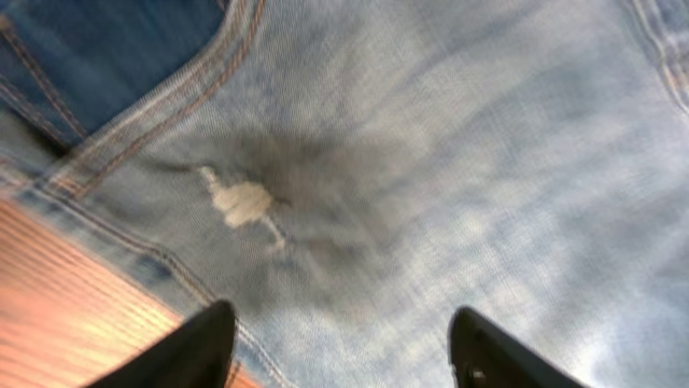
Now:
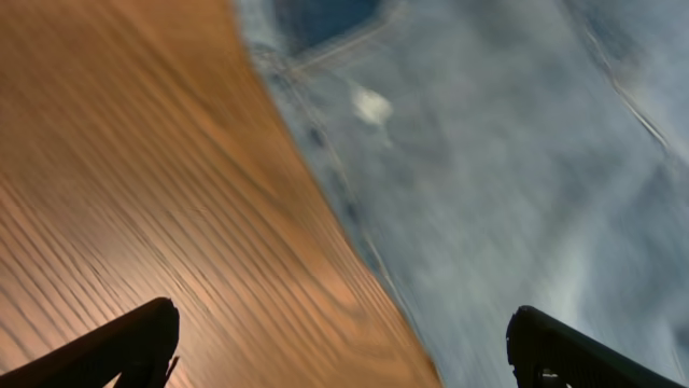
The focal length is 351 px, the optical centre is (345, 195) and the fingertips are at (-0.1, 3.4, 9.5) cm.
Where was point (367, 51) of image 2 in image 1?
[191, 104]
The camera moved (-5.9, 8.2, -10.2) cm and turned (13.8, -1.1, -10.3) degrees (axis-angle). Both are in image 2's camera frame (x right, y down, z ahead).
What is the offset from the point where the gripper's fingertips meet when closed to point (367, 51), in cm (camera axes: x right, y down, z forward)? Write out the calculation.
Same point in image 1: (191, 104)
Lens distortion: small
Without the rotation = (191, 104) rotated by (-13.8, 1.1, 10.3) degrees = (215, 166)
Shift in x = 215 - 367 = -152 px
Pixels from centre = 215 - 345 = -130 px
Depth = (focal length × move right - pixels from centre × move ahead) / shift = (351 × (-5.9) - (-130) × (-10.2)) / (-152) = (-2070.9 - 1326) / (-152) = -3396.9 / (-152) = 22.3 cm
Right of the camera = (x - centre x) × depth / focal length = (367 - 345) × 22.3 / 351 = 1.4 cm
Down from the camera = (y - centre y) × depth / focal length = (51 - 195) × 22.3 / 351 = -9.1 cm
Offset = (right, down, depth) - fingertips = (1.4, -9.1, 22.3) - (-0.1, 3.4, 9.5) = (1.5, -12.5, 12.8) cm
Is that point where the fingertips would close? no
